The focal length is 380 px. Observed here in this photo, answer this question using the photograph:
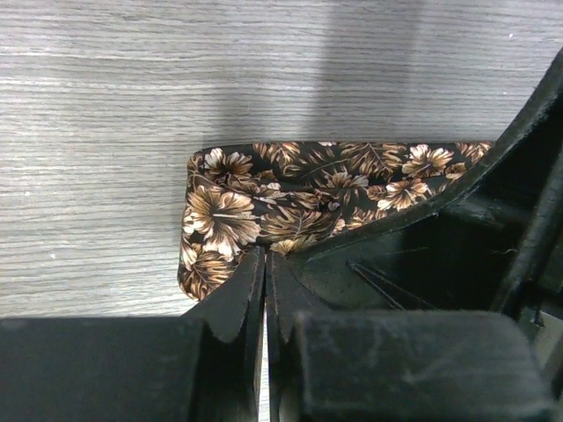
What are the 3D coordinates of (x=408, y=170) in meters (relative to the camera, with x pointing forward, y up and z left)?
(0.185, 0.019, -0.061)

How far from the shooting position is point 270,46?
6.05 inches

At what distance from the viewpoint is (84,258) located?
16.9cm

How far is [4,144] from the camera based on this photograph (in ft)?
0.47

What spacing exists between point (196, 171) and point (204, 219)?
22 millimetres

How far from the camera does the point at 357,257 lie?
12.7 centimetres

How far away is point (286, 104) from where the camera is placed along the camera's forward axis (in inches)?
6.46

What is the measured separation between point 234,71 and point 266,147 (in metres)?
0.03

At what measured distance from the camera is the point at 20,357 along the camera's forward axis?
0.102 ft

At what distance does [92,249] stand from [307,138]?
10.9 cm

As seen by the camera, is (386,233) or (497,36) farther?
(497,36)

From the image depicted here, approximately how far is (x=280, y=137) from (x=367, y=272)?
74 mm

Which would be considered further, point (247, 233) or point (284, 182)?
point (284, 182)

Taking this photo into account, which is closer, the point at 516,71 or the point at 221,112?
the point at 221,112

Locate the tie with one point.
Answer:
(294, 189)

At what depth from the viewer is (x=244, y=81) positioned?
6.15 inches

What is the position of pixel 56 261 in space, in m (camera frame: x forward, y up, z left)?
(0.166, -0.023, 0.101)

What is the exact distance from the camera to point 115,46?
14.0cm
